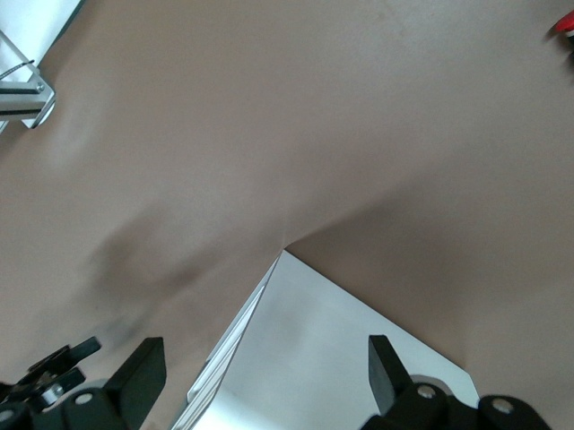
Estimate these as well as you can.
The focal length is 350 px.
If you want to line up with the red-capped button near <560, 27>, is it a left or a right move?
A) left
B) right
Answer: B)
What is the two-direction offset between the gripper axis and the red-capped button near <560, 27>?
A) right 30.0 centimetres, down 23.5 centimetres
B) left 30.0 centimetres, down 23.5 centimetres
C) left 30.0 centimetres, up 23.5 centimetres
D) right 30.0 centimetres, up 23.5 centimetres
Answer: D)
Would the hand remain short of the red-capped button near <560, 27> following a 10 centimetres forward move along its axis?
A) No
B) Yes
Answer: B)
